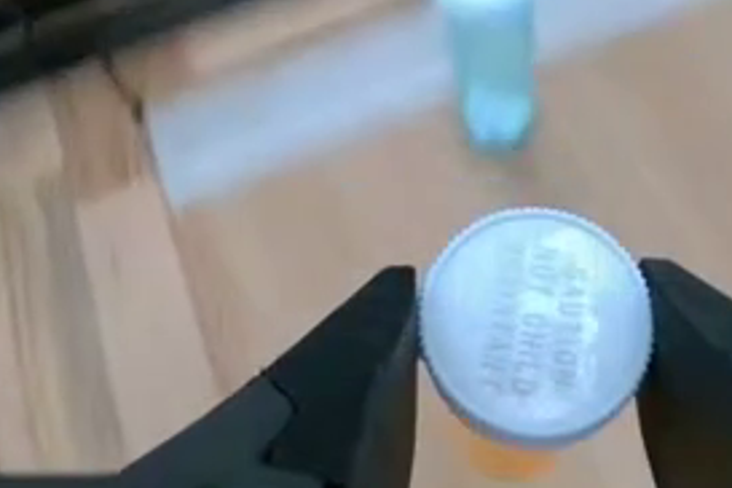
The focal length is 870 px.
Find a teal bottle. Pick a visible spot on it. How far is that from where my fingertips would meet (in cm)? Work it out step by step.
Where the fingertips would meet: pixel (525, 304), depth ~ 10.9 cm
Teal bottle: pixel (483, 30), depth ~ 22.0 cm
Forward = object depth - fingertip depth = 22.0 - 10.9 = 11.1 cm
Right of the fingertips ~ 0.0 cm
Down from the fingertips ~ -5.0 cm
Straight-line distance = sqrt(forward**2 + right**2 + down**2) = sqrt(11.1**2 + 0.0**2 + (-5.0)**2) = 12.2 cm
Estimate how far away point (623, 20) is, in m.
0.286
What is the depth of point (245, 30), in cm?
52.3
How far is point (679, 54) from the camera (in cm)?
27.4
